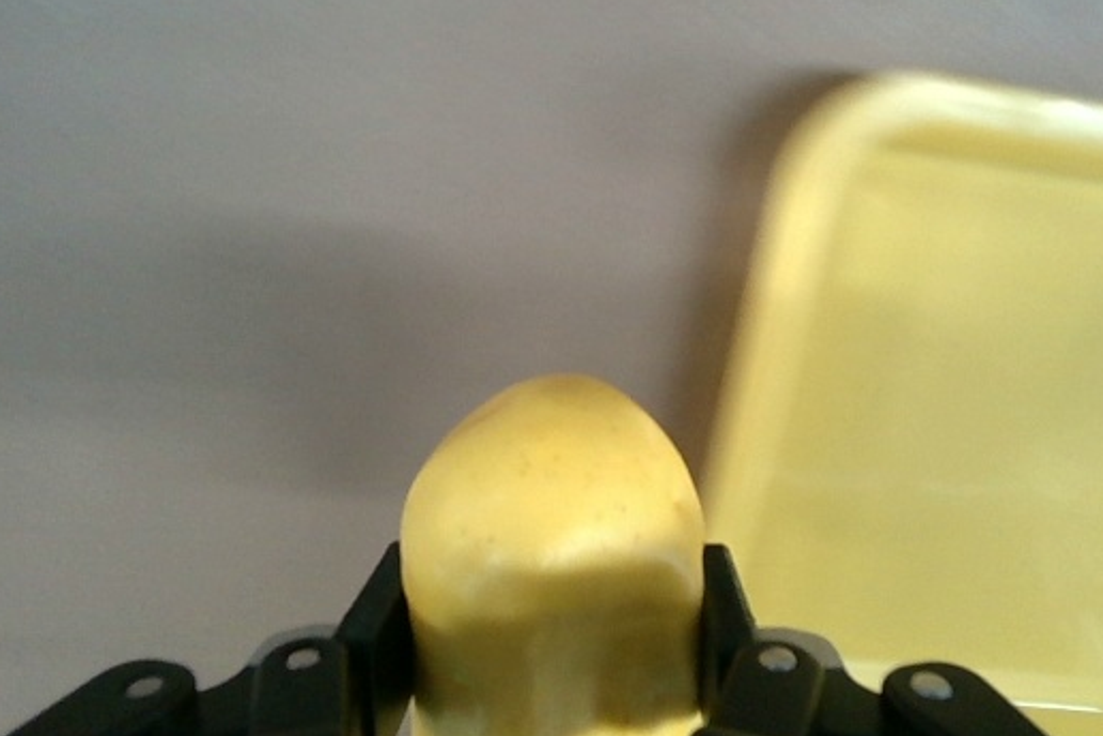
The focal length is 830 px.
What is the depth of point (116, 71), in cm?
24.4
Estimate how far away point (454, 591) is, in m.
0.130
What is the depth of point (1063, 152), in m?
0.264
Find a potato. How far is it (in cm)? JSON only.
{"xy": [552, 587], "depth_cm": 12.8}
